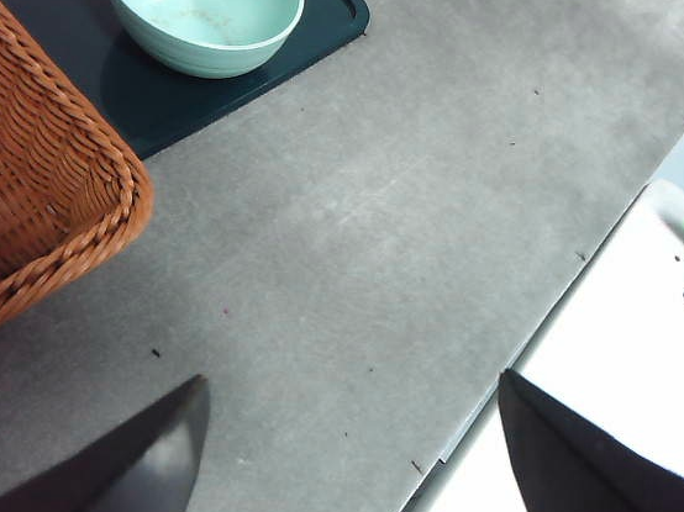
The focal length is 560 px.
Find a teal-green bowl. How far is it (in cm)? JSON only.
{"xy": [211, 17], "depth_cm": 40.0}
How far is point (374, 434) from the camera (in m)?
0.322
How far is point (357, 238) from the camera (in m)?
0.373
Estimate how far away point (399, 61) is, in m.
0.458
